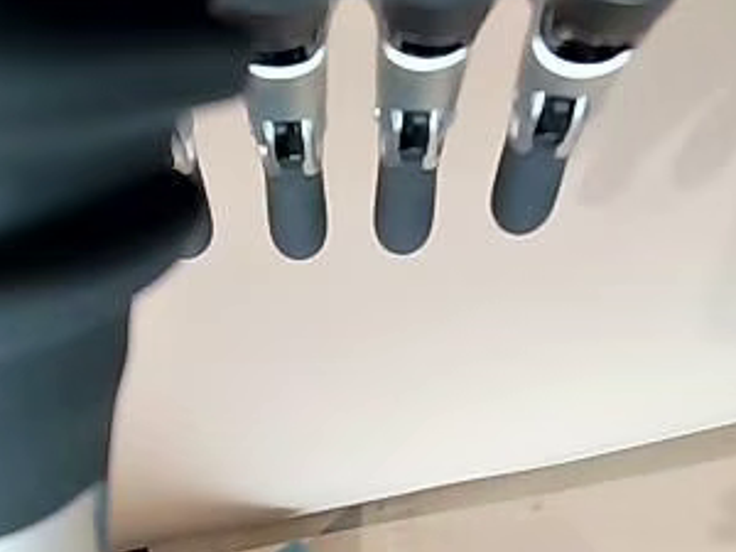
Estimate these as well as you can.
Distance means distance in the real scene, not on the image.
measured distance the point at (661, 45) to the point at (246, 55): 7 inches.
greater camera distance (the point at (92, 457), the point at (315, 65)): The point at (315, 65).
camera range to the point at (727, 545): 11 inches.
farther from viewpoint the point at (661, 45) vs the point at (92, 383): The point at (661, 45).
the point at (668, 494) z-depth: 12 inches.
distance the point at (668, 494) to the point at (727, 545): 1 inch.
